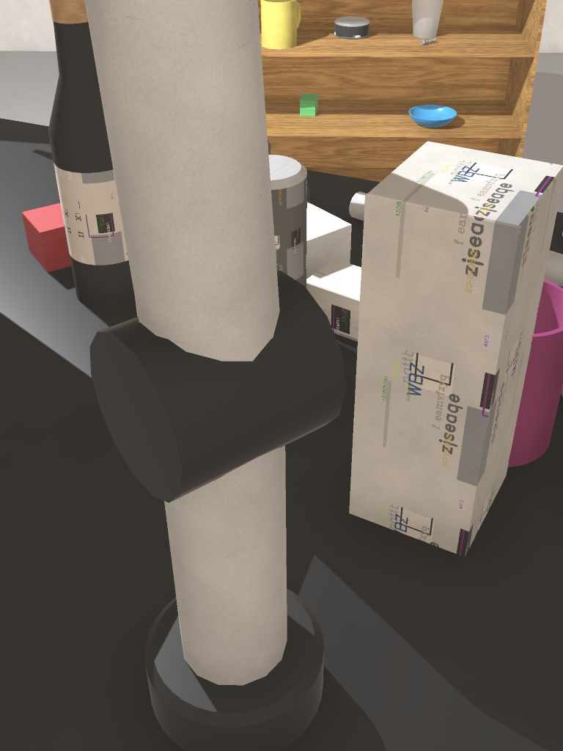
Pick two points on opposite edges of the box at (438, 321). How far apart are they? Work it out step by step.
Physical size ≈ 21.0 cm
Edges: (398, 531), (471, 149)
Size in pixels = √((471 - 398)² + (531 - 149)²) = 389 px
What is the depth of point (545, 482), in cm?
51.7
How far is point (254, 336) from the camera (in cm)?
27.1
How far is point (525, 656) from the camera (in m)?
0.417
